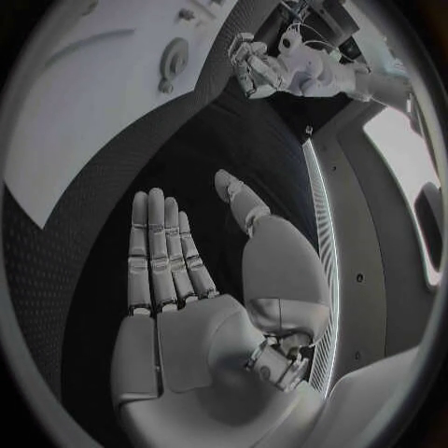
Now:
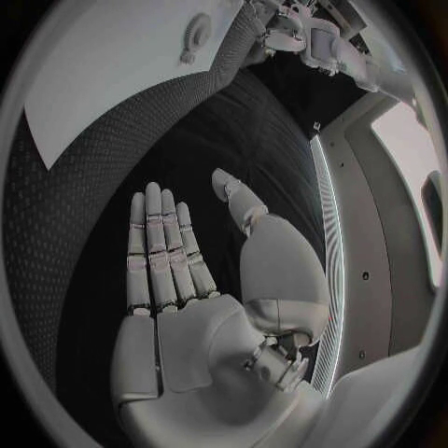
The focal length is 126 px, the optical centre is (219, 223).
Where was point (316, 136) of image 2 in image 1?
[309, 140]
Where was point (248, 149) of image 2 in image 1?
[240, 158]
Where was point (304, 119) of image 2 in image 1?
[297, 123]
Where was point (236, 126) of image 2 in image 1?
[227, 135]
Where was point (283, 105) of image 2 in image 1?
[275, 110]
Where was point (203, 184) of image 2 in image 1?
[193, 196]
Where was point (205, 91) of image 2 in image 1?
[193, 108]
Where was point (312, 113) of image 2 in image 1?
[304, 117]
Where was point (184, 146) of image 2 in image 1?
[175, 158]
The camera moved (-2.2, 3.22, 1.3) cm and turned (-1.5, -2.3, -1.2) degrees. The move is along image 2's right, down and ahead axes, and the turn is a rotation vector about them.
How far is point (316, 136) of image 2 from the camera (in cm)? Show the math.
In image 1: (309, 140)
Lens distortion: too large to triangulate
Depth by eye: about 201.5 cm
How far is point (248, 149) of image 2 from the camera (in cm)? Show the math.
In image 1: (240, 158)
Lens distortion: too large to triangulate
Depth by eye: about 96.7 cm
